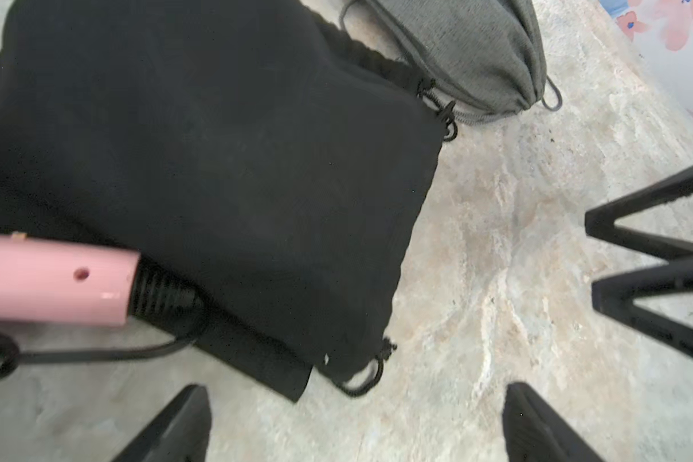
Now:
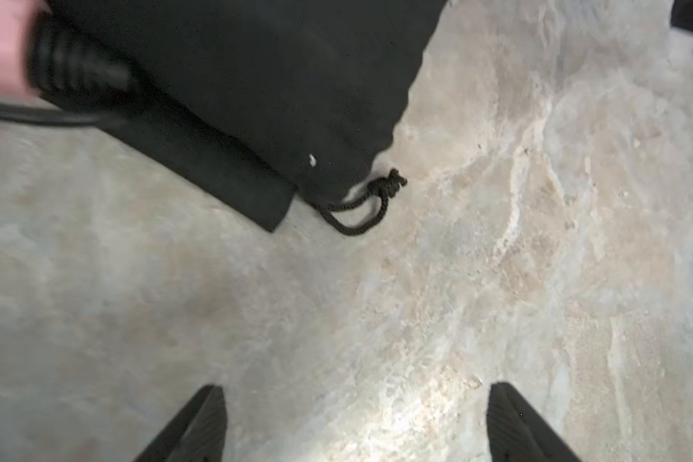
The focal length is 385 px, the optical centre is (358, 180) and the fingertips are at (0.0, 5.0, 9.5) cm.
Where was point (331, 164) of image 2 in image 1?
[340, 356]
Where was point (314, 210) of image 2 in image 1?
[327, 378]
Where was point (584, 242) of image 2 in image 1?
[548, 376]
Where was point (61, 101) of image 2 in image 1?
[144, 318]
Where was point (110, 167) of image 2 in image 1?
[176, 362]
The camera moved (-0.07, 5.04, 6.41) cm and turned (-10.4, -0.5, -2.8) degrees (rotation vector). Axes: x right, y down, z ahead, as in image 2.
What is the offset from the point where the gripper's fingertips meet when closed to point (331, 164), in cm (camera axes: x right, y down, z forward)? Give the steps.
Same point in image 1: (340, 356)
Lens distortion: small, but non-square pixels can throw off triangulation
Estimated depth ~ 13.9 cm
Right of the camera = (x - centre x) * depth / focal length = (331 - 358) * 13.9 / 385 = -1.0 cm
Down from the camera = (y - centre y) * depth / focal length = (164 - 180) * 13.9 / 385 = -0.6 cm
From the fingertips = (right, down, depth) - fingertips = (-1.0, -0.6, 13.9) - (0.0, 5.0, 9.5) = (-1.0, -5.6, 4.4) cm
Between the fingers? no
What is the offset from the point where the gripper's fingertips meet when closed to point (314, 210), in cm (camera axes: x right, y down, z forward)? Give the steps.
Same point in image 1: (327, 378)
Lens distortion: small, but non-square pixels can throw off triangulation
Estimated depth ~ 16.9 cm
Right of the camera = (x - centre x) * depth / focal length = (314 - 358) * 16.9 / 385 = -1.9 cm
Down from the camera = (y - centre y) * depth / focal length = (210 - 180) * 16.9 / 385 = 1.3 cm
From the fingertips = (right, down, depth) - fingertips = (-1.9, 1.3, 16.9) - (0.0, 5.0, 9.5) = (-1.9, -3.7, 7.4) cm
Between the fingers? no
